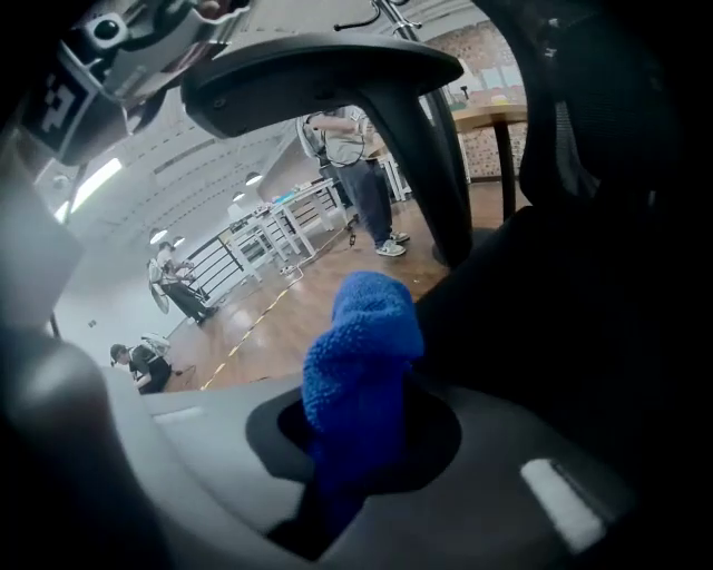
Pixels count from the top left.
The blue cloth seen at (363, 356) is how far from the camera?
2.6 inches or so.
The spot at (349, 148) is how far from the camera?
34.7 inches or so.
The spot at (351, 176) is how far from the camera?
38.9 inches or so.
